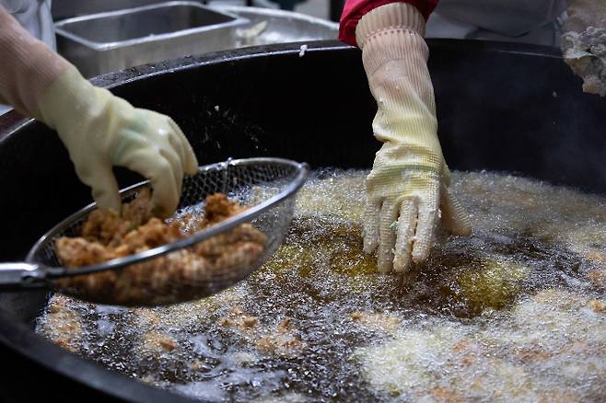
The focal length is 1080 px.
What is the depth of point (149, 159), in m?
1.127
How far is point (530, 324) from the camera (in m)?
1.320
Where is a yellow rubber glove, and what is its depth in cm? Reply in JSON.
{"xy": [116, 140], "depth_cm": 115.4}
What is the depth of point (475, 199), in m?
1.661
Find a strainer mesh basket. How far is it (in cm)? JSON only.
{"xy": [179, 258], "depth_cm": 104.1}
